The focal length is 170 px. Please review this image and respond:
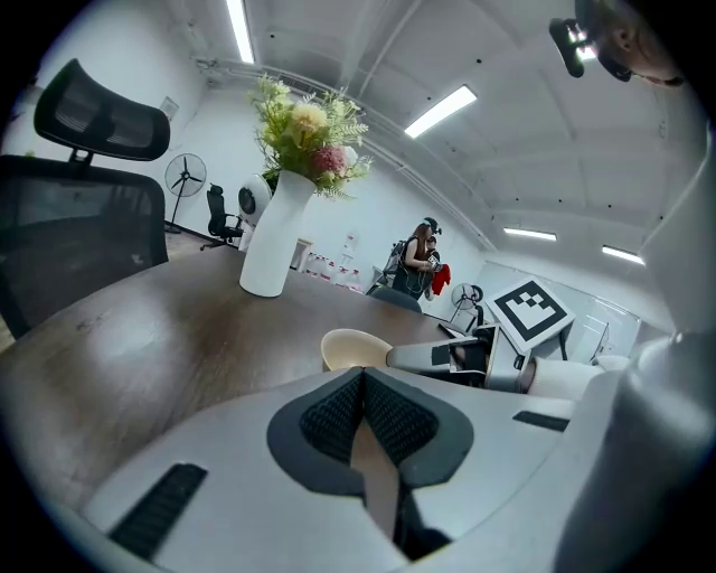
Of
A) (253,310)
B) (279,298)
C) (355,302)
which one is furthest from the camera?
(355,302)

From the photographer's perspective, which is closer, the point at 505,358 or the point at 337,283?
the point at 505,358

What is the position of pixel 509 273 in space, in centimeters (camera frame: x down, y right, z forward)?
(-30.4, 400.5, 363.2)

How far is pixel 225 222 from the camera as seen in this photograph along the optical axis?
221.1 centimetres

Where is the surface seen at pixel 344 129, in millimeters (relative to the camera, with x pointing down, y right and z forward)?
(-267, -26, 228)

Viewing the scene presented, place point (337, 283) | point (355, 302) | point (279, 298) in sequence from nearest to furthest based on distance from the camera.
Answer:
1. point (279, 298)
2. point (355, 302)
3. point (337, 283)

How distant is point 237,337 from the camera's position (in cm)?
17.8

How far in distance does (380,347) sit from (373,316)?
264 mm

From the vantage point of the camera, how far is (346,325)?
1.143 ft

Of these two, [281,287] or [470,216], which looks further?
[470,216]

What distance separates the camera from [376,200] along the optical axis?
10.453ft

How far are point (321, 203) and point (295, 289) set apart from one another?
2958mm

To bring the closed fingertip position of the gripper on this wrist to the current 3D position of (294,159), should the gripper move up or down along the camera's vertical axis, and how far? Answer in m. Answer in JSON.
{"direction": "up", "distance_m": 0.253}

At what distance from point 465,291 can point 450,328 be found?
174.98 inches

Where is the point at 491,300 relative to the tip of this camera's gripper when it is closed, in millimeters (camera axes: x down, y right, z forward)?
(-38, 124, 33)

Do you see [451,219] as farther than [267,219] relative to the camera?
Yes

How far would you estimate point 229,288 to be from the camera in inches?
10.47

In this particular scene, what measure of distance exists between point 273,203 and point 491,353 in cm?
36.3

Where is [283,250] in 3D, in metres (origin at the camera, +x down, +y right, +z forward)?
(-0.064, -0.137, 0.290)

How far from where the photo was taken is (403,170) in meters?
2.780

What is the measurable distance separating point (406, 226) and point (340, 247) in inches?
60.74

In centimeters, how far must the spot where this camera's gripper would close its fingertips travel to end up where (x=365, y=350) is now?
10.7

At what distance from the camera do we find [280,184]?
0.259m

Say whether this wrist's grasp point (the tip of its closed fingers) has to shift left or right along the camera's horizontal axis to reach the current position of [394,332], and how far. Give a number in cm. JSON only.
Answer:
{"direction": "right", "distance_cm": 8.3}

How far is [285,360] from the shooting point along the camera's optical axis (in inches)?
7.27

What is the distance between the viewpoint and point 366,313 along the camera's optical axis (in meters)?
0.466

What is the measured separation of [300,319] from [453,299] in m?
5.056
